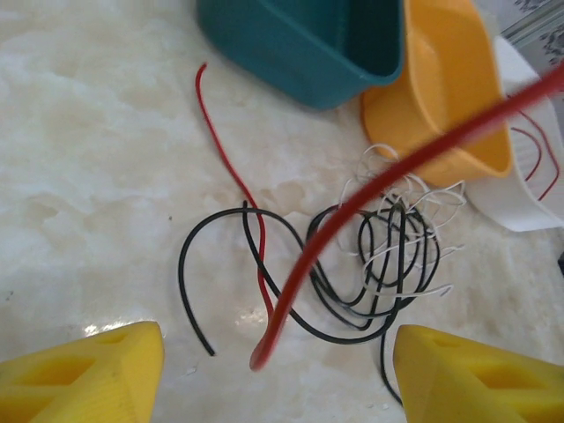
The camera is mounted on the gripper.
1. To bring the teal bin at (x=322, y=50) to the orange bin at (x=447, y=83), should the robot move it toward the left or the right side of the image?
right
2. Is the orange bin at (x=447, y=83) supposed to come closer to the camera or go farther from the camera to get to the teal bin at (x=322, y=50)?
closer
